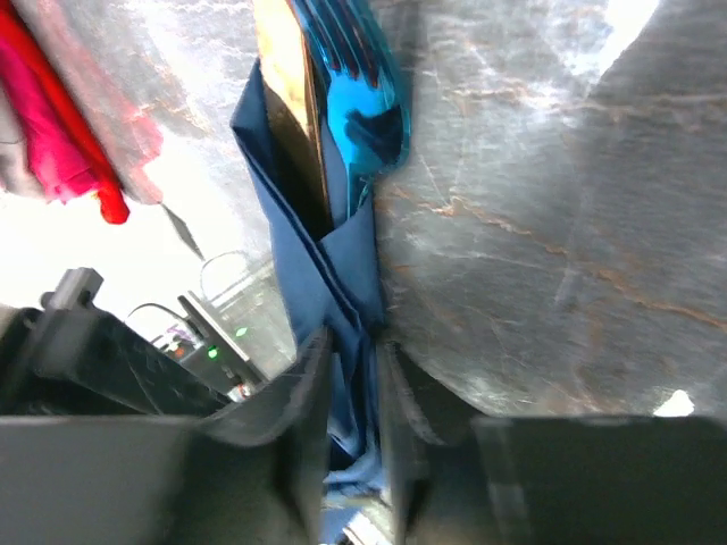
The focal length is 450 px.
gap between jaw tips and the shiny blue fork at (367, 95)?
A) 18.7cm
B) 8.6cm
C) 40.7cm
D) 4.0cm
B) 8.6cm
